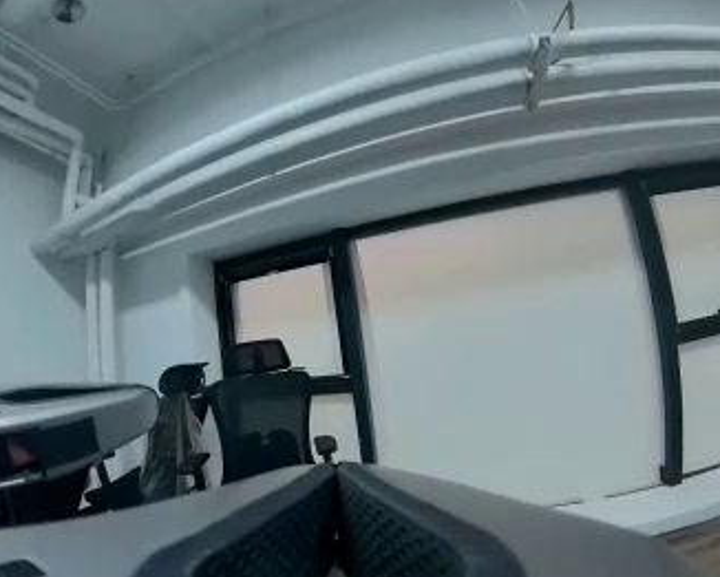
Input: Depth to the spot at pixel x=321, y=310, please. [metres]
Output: Somewhere near 1.985 m.
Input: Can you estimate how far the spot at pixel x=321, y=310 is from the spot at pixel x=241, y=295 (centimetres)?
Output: Around 60.6 cm.
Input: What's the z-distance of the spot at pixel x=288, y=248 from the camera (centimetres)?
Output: 205.8 cm.
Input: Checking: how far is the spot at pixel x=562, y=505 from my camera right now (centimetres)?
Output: Roughly 144.7 cm.
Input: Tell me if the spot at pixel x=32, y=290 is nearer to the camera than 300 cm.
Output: Yes.
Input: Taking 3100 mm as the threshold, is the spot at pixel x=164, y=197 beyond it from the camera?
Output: No.
